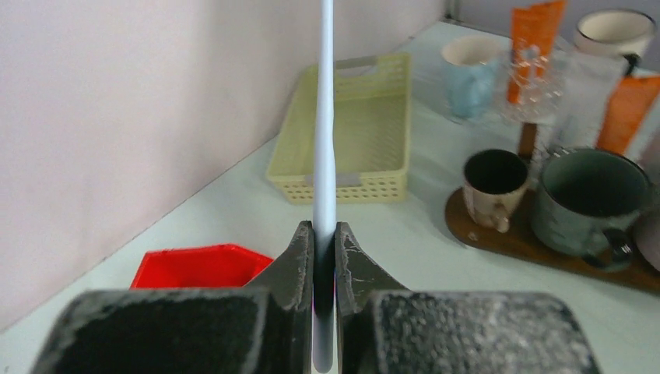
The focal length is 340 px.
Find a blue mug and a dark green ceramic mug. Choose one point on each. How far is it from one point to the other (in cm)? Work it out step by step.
Blue mug: pixel (471, 103), depth ≈ 53.7 cm
Dark green ceramic mug: pixel (595, 187), depth ≈ 36.9 cm
Offset across the image ≈ 15.2 cm
Depth offset = 53.7 − 36.9 = 16.8 cm
Distance = √(offset across the image² + depth offset²) = √(15.2² + 16.8²) = 22.7 cm
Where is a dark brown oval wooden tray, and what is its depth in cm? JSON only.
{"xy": [516, 245], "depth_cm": 39.7}
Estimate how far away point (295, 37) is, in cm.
62.8
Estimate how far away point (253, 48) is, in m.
0.589
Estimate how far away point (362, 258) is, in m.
0.098
